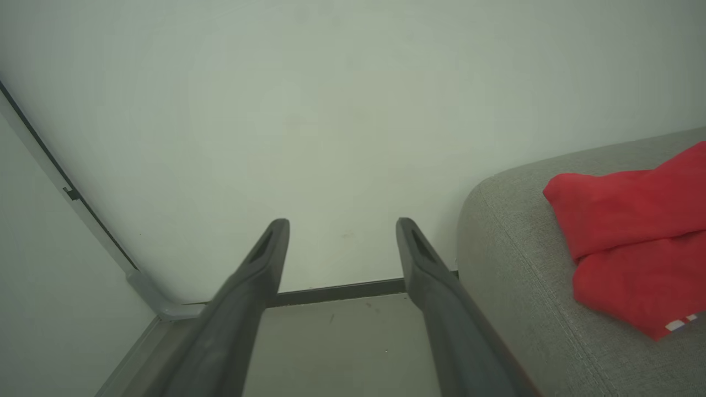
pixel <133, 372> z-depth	0.694 metres
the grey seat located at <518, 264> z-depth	0.297 metres
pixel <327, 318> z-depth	0.715 metres
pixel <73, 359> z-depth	0.575 metres
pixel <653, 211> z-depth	0.187 metres
